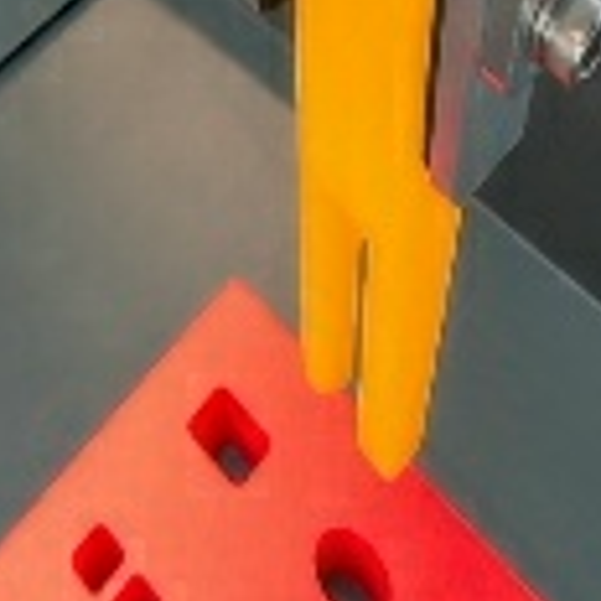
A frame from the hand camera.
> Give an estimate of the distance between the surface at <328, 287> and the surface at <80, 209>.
33.3 centimeters
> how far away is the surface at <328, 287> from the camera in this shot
20.1 centimeters
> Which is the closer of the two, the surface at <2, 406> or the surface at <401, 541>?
the surface at <401, 541>
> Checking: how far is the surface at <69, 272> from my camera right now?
48.4 centimeters
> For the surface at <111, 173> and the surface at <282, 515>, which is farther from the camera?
the surface at <111, 173>
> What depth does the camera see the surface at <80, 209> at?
50.1 centimeters
